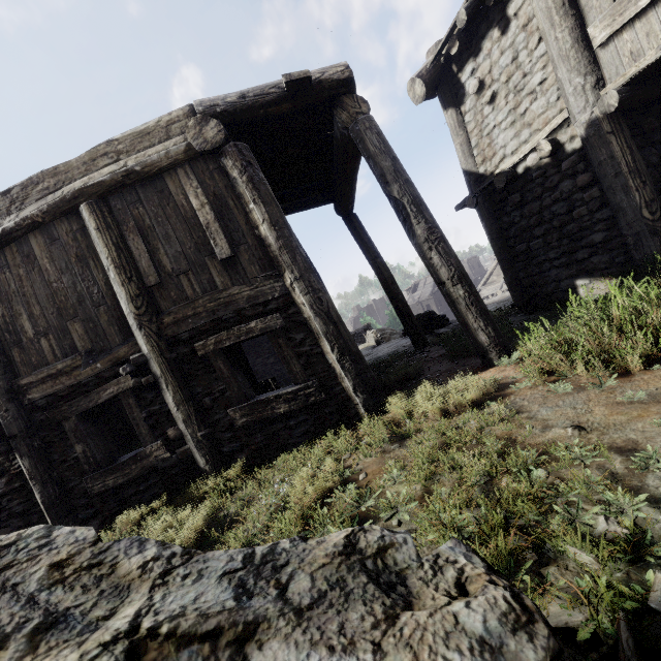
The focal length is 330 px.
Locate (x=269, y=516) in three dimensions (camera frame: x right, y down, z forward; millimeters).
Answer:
(-600, 1820, 3227)

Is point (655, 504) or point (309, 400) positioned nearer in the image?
point (655, 504)

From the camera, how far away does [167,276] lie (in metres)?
5.12

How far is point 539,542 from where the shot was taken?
1.74 metres

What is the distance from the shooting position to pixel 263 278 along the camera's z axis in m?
5.01

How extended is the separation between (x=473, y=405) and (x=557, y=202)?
4912 millimetres

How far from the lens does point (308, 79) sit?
15.8ft

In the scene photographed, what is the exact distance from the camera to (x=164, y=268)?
512cm

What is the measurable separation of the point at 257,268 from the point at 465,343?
3.84m

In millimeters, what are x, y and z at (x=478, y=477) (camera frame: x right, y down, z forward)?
(1100, 1092, 2453)

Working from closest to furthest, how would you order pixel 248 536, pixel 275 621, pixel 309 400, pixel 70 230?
pixel 275 621 → pixel 248 536 → pixel 309 400 → pixel 70 230

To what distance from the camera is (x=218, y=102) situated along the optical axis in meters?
4.98

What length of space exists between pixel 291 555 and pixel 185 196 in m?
5.39

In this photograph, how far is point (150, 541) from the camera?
1.06 m

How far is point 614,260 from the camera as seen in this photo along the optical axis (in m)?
5.68

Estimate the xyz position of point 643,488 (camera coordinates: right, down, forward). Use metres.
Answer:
(1.70, 0.85, 1.79)

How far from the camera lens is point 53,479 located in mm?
5020

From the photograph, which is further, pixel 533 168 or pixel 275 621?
pixel 533 168

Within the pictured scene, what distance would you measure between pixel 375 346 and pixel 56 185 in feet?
42.5

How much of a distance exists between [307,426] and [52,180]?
558 centimetres

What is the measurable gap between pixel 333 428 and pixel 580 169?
598 cm

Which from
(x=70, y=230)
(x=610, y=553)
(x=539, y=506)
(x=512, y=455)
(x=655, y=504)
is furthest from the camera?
(x=70, y=230)

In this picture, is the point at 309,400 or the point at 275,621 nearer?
the point at 275,621
